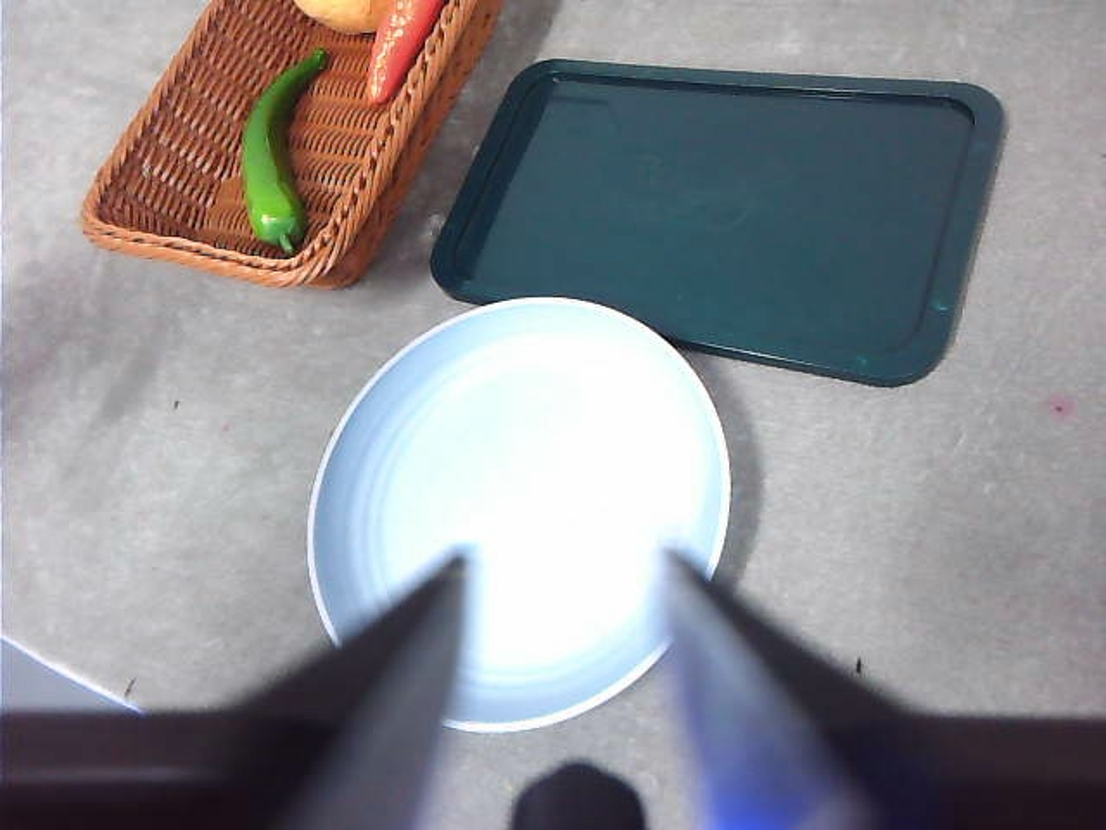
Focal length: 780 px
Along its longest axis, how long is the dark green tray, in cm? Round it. 27
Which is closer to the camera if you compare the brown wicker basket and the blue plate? blue plate
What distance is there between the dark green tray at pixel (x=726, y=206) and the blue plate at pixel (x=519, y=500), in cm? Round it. 18
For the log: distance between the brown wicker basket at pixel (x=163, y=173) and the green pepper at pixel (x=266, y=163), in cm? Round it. 8
